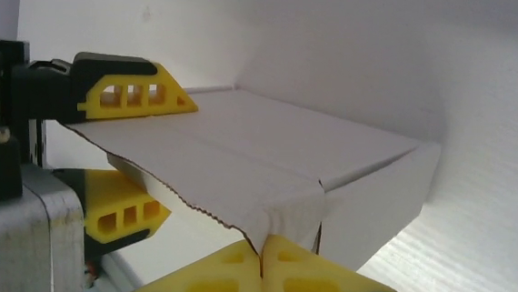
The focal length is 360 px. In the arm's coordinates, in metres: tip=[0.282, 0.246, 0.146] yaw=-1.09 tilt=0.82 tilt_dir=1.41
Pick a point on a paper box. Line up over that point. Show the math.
Paper box: at (253, 166)
Where the gripper would land: (301, 232)
Gap right in the picture ≈ -0.016 m
Gap up in the picture ≈ 0.020 m
Picture right, in the arm's axes = (cos(yaw), sin(yaw)) = (cos(-1.09), sin(-1.09)) = (0.462, -0.887)
Picture up, in the arm's axes = (-sin(yaw), cos(yaw)) = (0.887, 0.462)
Move = gap right × picture right + gap up × picture up = -0.016 × (0.462, -0.887) + 0.020 × (0.887, 0.462) = (0.010, 0.023) m
Target = tip + move = (0.282, 0.246) + (0.010, 0.023) = (0.292, 0.269) m
Distance to move = √(0.010² + 0.023²) = 0.025 m
Already lined up (within 0.02 m)? 0.025 ≥ 0.02, so no
